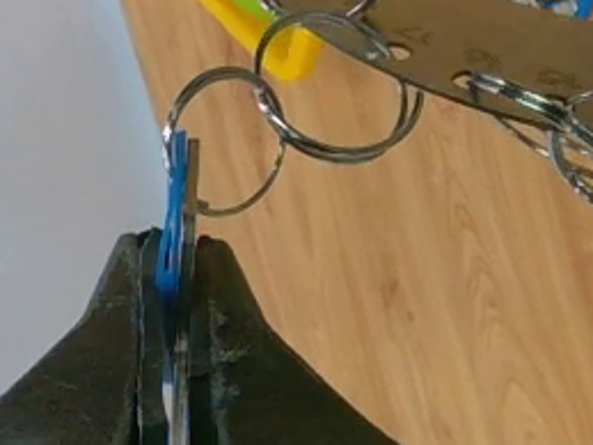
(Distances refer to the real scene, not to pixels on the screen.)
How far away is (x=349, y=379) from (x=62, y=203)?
0.269m

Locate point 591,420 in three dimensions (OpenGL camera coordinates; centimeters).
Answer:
(14.8, -9.9, -53.2)

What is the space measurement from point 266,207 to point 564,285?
25.3 cm

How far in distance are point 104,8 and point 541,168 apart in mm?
437

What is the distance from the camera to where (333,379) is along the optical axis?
0.719 metres

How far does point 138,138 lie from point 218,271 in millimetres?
710

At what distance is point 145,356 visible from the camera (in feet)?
0.321

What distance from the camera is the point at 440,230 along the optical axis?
573 millimetres

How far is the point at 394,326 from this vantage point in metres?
0.637

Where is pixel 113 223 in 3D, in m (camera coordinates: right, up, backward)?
(-0.153, -0.001, -0.812)

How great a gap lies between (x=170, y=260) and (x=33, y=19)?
0.687 m

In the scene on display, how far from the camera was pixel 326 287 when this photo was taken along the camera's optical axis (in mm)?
686

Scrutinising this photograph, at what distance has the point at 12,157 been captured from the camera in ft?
2.501

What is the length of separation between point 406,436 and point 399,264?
0.128 metres

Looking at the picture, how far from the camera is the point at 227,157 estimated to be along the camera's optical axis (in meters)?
0.726

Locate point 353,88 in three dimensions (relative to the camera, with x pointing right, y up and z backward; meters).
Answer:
(0.032, 0.080, -0.588)

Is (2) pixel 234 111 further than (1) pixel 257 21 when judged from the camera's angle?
Yes

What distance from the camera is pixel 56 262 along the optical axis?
2.579ft

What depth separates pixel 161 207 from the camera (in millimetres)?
844
